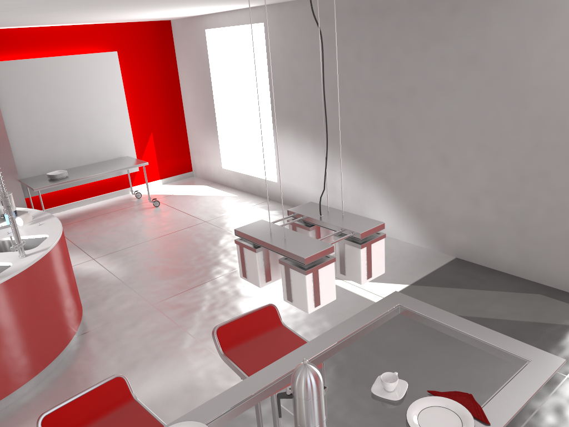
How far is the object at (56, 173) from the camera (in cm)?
657.1
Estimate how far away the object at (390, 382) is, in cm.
178.0
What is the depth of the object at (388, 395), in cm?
178.6
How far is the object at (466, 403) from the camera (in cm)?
170.3
